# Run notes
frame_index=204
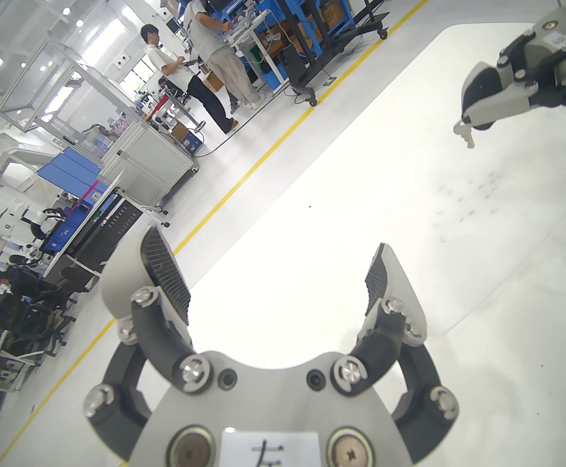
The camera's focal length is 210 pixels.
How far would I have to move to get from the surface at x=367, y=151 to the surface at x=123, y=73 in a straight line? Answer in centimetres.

662 centimetres

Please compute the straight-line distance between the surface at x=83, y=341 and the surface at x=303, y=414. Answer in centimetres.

384 centimetres

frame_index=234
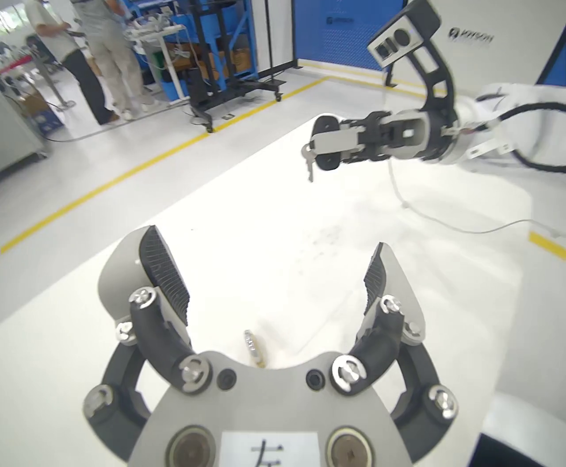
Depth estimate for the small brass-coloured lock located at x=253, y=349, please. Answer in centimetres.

23 centimetres

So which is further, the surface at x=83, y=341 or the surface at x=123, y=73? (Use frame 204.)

the surface at x=123, y=73

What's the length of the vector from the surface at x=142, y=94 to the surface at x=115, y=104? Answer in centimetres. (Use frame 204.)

332 centimetres

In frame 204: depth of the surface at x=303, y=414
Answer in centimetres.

5 centimetres

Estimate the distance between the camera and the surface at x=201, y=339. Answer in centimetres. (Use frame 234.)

29 centimetres

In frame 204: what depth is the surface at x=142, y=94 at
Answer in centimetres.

488 centimetres

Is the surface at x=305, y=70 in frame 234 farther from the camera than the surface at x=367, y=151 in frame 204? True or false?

true

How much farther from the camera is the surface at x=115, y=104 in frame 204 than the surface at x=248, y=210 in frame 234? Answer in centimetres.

198 centimetres

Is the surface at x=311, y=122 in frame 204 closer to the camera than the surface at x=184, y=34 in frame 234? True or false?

true

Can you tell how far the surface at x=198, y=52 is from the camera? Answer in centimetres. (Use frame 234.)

253 centimetres

